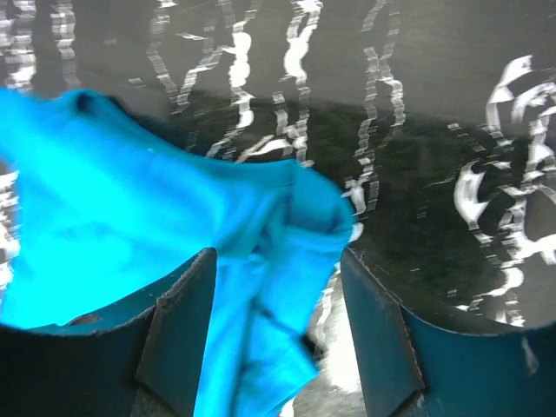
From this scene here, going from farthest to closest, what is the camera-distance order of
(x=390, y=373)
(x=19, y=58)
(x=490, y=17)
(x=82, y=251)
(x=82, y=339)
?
1. (x=19, y=58)
2. (x=82, y=251)
3. (x=490, y=17)
4. (x=390, y=373)
5. (x=82, y=339)

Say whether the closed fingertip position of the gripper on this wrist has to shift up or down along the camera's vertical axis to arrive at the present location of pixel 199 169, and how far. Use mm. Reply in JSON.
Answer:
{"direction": "up", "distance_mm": 41}

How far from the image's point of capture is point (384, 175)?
17.8cm

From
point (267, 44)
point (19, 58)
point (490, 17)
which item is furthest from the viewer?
point (19, 58)

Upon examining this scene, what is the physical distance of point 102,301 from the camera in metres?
0.21

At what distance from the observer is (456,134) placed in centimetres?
16.5

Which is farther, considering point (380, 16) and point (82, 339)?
point (380, 16)

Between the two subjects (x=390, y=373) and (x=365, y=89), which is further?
(x=365, y=89)

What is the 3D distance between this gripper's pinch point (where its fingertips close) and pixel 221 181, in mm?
50

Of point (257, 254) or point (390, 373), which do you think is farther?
point (257, 254)

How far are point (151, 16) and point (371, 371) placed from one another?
0.737 ft

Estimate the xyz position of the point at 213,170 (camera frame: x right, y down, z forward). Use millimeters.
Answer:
(-35, -22, 177)

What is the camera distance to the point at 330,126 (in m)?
0.18

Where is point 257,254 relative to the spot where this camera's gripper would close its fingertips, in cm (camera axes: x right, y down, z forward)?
(-1.1, 0.3, 2.9)

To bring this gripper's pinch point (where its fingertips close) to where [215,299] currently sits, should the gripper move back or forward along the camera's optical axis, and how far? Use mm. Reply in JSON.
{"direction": "forward", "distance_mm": 31}

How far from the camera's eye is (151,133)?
206 mm

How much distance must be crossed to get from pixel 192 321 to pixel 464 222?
0.14m

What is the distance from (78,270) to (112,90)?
11.8 cm

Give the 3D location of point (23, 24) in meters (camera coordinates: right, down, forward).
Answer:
(-0.181, -0.131, 0.236)

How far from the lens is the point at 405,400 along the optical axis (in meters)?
0.07

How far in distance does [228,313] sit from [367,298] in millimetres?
98

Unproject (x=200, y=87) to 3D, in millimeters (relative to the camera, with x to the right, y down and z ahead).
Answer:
(-49, -75, 203)

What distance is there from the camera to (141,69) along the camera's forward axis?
8.39 inches

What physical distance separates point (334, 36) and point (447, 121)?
0.07 meters

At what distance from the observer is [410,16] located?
16.5cm

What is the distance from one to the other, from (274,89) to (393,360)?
6.03 inches

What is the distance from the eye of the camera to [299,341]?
19.5 centimetres
